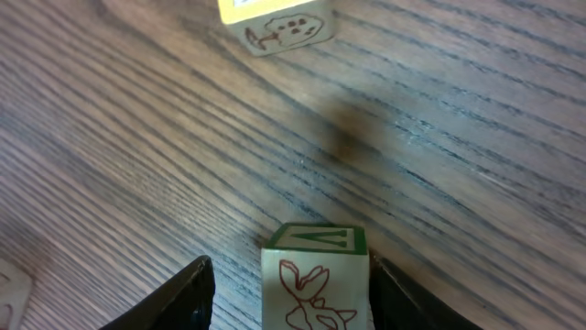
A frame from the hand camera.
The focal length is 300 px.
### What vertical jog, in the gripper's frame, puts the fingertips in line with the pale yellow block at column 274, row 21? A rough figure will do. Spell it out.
Up: seven centimetres

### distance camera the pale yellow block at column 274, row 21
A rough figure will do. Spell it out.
Nine centimetres

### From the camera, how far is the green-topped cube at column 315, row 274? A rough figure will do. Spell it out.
Eight centimetres

